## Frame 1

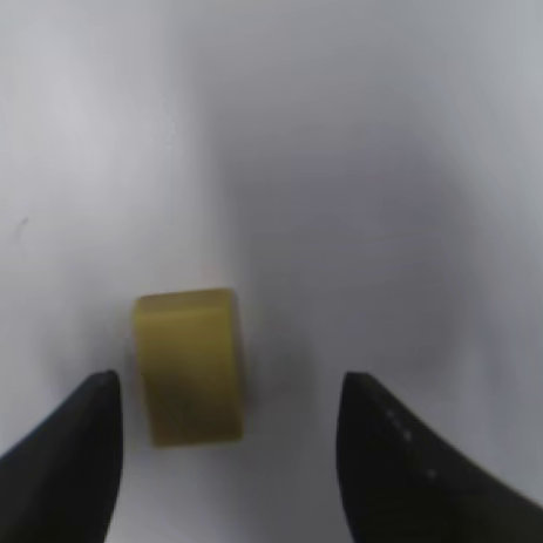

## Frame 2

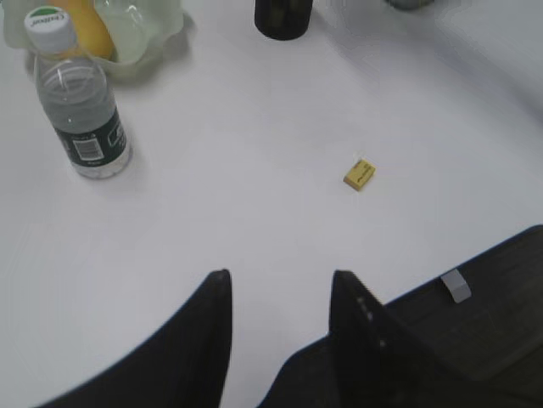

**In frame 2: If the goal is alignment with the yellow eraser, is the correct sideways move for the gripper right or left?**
right

